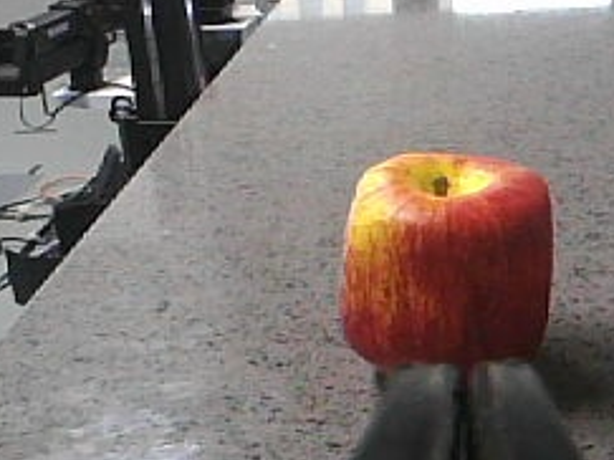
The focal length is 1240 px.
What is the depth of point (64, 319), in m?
0.44
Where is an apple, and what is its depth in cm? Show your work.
Location: (445, 261)
Opposite edges: (344, 261), (554, 261)
Size in pixels = 554 − 344 = 210 px
True size ≈ 6.1 cm
Depth = focal length × true size / size in pixels = 1240 × 6.1 / 210 = 36.0 cm
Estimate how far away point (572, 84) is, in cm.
69.1
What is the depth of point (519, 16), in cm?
85.5
